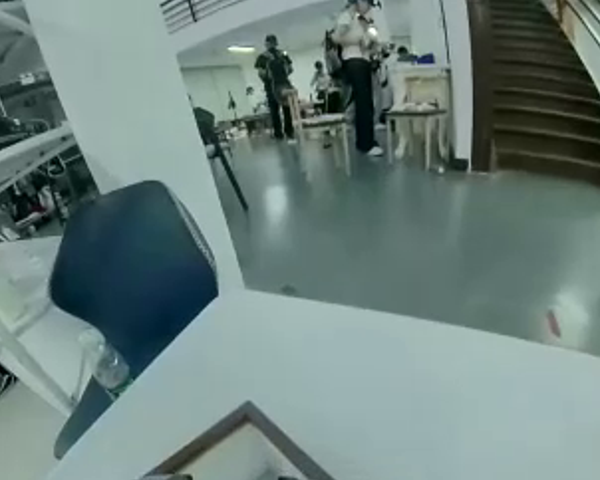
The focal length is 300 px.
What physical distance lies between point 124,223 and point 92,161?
0.273 metres

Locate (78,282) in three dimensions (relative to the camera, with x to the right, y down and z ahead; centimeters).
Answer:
(-51.2, 7.2, 58.3)

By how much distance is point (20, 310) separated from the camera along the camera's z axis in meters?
0.607

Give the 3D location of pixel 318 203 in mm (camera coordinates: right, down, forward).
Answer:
(122, -237, 2024)

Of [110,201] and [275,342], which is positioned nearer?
[275,342]

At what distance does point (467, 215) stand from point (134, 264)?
1.644 meters

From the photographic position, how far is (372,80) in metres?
2.764

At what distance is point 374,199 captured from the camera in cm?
196.2

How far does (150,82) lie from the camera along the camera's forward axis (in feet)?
2.399

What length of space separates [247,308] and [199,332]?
6.9 centimetres

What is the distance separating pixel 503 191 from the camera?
189.4 centimetres

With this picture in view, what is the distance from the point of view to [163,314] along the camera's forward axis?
0.598 metres

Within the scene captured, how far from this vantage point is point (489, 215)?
1.617m

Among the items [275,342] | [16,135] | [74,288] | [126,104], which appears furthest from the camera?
[16,135]

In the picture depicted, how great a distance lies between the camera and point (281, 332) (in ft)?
1.068

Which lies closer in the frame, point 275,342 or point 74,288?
point 275,342

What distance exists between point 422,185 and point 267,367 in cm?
205.2

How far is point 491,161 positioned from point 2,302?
2.784 m

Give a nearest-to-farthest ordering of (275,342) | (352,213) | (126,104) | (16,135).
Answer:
(275,342) < (126,104) < (16,135) < (352,213)

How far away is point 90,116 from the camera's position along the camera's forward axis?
669 millimetres

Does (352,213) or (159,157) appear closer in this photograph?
(159,157)

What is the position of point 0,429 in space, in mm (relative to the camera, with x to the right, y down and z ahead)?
(-1563, 888, 865)

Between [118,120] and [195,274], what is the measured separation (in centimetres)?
45.5
